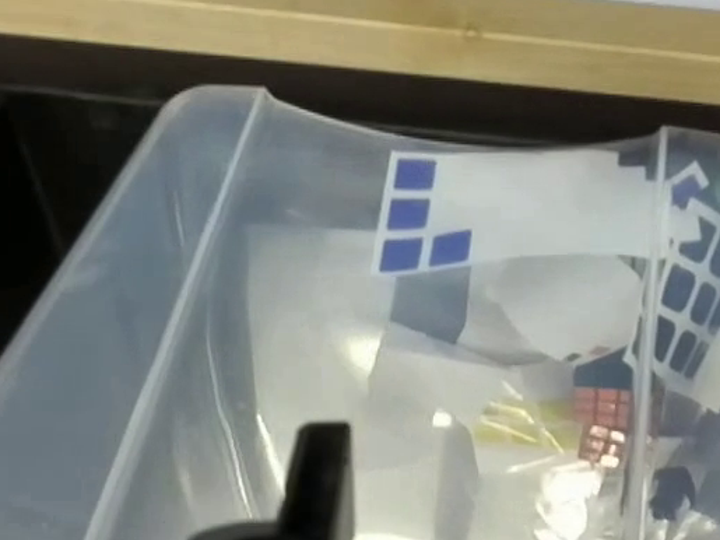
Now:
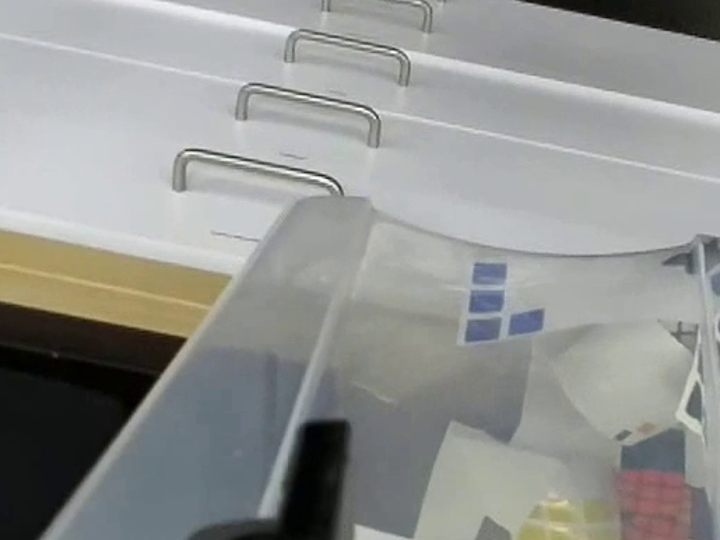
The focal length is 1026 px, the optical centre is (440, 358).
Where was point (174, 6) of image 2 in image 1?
out of view
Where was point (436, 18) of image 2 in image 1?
out of view
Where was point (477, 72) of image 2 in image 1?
out of view
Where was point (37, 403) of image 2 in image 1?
out of view
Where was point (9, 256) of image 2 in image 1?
out of view
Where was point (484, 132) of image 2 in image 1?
out of view
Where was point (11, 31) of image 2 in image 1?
out of view
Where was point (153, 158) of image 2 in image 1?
out of view
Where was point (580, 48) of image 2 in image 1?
out of view
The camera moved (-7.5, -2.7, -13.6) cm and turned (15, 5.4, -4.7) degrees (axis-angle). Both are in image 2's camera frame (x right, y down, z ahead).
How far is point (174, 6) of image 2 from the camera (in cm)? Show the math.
Match in image 1: out of view, so can't triangulate
Estimated depth ≈ 97.8 cm
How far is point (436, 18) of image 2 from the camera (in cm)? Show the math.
Match in image 1: out of view, so can't triangulate
Estimated depth ≈ 107.6 cm
